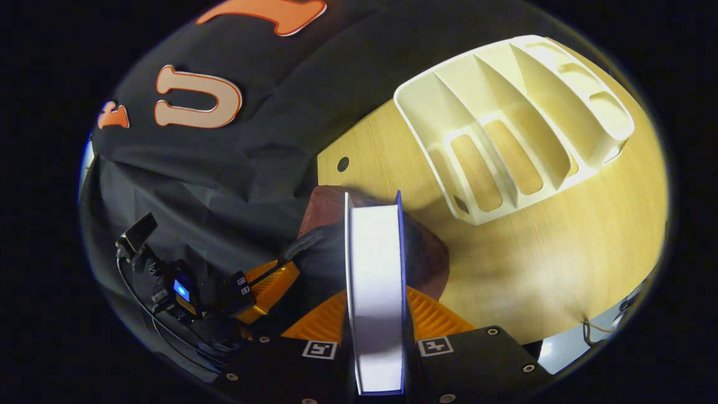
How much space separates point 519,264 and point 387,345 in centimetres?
30.1

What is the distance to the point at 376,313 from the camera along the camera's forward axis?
3.85 inches

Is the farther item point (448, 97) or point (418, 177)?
point (418, 177)

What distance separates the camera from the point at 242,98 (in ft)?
1.251

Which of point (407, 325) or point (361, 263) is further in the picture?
point (361, 263)

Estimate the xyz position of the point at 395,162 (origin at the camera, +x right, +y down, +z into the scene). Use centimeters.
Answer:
(9.1, -11.2, 48.7)

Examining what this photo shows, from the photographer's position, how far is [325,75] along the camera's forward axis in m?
0.389

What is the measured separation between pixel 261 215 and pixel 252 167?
10.71 inches

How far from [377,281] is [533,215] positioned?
31.0cm

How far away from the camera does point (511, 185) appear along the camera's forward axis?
27.7 centimetres

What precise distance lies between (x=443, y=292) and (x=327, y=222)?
31.2cm

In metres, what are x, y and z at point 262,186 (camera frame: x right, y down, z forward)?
(-0.357, -0.067, 0.678)

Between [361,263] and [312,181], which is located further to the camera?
[312,181]

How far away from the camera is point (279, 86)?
38.7cm

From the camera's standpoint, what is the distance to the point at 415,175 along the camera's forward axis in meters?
0.438

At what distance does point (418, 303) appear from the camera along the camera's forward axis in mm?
103

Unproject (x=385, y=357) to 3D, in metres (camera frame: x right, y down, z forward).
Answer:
(0.014, 0.106, 0.084)

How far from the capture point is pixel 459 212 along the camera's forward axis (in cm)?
25.3

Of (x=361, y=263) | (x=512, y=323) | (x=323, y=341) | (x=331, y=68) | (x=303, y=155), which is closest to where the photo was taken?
(x=323, y=341)

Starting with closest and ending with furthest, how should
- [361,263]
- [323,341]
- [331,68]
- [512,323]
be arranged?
[323,341] < [361,263] < [512,323] < [331,68]

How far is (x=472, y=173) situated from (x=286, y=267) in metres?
0.364

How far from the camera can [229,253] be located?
2.511 feet

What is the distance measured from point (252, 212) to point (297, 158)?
322 millimetres
